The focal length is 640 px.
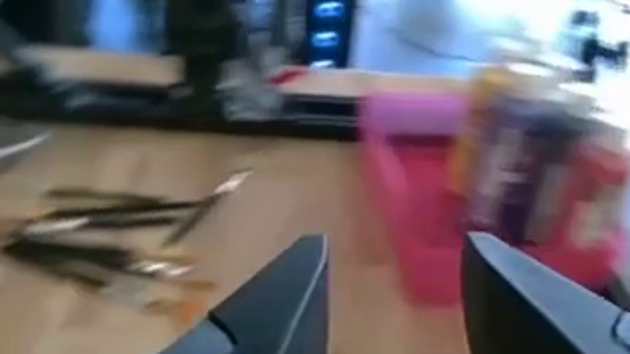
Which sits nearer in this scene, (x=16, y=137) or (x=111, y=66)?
(x=16, y=137)

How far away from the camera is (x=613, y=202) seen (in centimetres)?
48.2

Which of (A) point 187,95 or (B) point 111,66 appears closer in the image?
(A) point 187,95

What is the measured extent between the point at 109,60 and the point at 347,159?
34.7 centimetres

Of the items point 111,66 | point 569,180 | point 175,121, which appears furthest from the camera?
point 111,66

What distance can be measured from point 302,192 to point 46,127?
0.283 m

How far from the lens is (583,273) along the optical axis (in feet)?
1.697

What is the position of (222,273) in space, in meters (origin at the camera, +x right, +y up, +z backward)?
(-0.075, -0.079, -0.535)

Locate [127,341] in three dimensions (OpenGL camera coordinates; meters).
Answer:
(-0.133, -0.117, -0.470)

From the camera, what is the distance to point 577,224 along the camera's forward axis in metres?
0.500

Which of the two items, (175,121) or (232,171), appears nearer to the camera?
(232,171)

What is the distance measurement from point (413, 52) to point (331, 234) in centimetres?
253.8

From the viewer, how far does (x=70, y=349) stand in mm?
461

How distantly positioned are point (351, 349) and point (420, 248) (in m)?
0.091

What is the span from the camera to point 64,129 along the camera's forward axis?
2.271 ft

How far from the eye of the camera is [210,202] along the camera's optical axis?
61.1cm

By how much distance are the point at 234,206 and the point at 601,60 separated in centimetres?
233.9

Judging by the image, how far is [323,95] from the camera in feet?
2.511

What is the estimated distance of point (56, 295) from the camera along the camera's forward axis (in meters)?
0.500

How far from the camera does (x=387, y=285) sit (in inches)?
21.28

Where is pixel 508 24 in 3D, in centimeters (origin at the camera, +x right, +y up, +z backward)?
(105.9, 83.5, -345.1)

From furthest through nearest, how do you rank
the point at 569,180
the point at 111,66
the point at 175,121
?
the point at 111,66, the point at 175,121, the point at 569,180

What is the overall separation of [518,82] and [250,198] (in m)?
0.269
